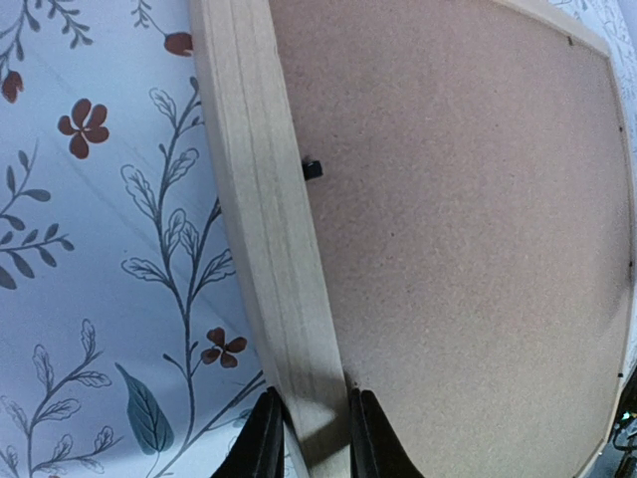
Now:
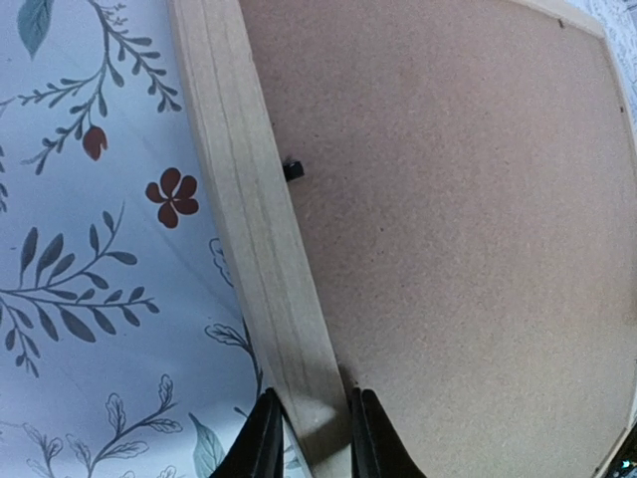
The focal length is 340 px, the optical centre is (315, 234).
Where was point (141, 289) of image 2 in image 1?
[56, 226]
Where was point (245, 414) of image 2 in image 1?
[176, 362]
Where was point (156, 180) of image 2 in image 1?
[68, 113]
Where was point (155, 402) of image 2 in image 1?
[79, 352]
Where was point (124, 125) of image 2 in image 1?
[39, 66]
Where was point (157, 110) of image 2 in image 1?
[70, 46]
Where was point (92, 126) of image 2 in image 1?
[10, 72]
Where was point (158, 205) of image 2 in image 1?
[70, 137]
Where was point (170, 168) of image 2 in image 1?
[81, 99]
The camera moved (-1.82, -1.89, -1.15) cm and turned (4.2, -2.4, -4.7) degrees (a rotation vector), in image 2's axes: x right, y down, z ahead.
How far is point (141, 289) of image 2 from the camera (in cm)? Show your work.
Same point in image 1: (56, 226)
Lens distortion: too large to triangulate
Estimated depth ~ 9.2 cm
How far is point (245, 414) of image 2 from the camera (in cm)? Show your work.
Same point in image 1: (176, 362)
Lens distortion: too large to triangulate
Estimated depth ~ 10.3 cm
